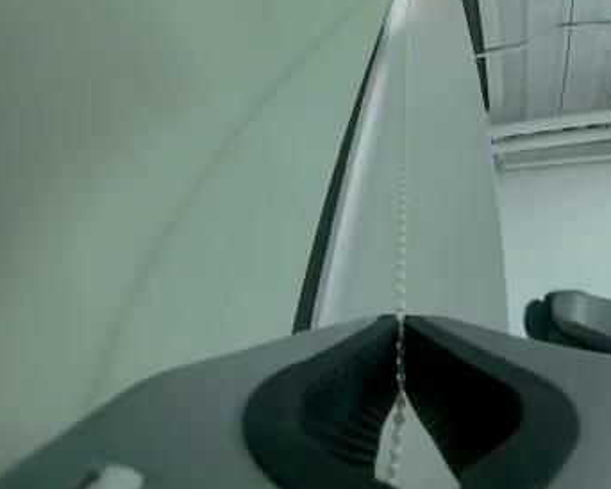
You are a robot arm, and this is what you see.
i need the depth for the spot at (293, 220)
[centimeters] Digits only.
32.8
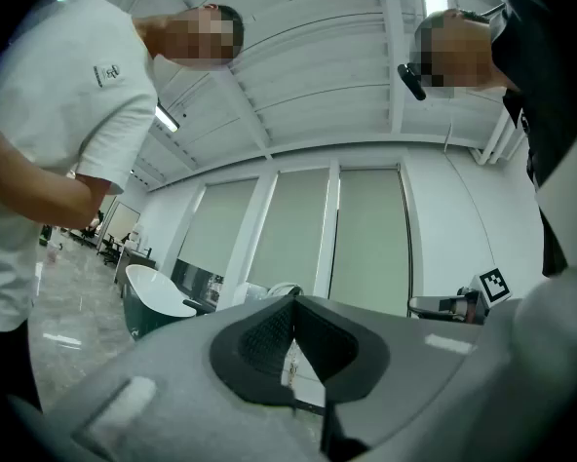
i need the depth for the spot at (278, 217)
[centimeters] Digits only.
171.8
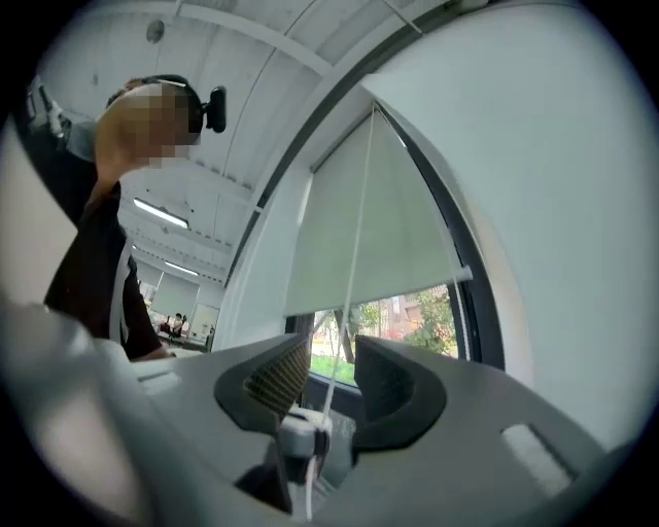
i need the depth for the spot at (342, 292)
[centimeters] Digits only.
48.2
